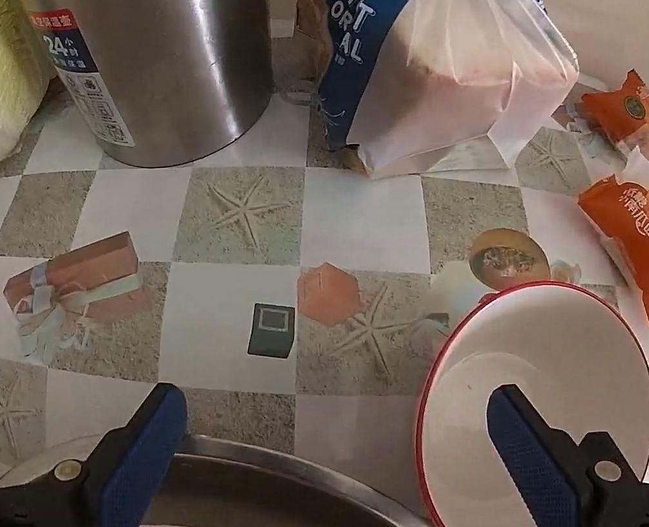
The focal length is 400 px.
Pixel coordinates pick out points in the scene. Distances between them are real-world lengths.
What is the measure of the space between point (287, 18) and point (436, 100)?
0.664 feet

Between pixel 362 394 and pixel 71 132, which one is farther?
pixel 71 132

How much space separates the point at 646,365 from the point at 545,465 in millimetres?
105

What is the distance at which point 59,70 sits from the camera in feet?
0.484

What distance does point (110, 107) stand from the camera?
0.166m

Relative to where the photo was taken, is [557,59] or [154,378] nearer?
[557,59]

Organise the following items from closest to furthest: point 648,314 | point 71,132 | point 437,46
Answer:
1. point 437,46
2. point 648,314
3. point 71,132

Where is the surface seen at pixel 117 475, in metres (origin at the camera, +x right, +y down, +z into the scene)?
(-0.044, 0.044, 0.066)

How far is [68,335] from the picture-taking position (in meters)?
0.175

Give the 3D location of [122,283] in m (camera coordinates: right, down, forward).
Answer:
(-0.105, 0.009, 0.187)

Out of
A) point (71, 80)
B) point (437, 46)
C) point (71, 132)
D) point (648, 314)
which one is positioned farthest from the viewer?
point (71, 132)

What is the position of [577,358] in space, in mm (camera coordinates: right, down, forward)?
(116, 43, 151)

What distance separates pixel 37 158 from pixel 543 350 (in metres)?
0.328

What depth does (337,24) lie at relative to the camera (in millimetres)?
151

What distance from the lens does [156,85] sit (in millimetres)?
162

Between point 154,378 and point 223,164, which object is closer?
point 154,378

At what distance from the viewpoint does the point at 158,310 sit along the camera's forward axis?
7.20 inches

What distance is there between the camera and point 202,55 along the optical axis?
161 millimetres

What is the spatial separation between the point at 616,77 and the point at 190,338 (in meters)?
0.428

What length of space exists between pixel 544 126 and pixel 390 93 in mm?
176

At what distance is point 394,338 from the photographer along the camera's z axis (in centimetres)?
18.6

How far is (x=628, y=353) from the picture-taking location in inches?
5.13

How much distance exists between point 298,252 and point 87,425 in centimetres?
14.0
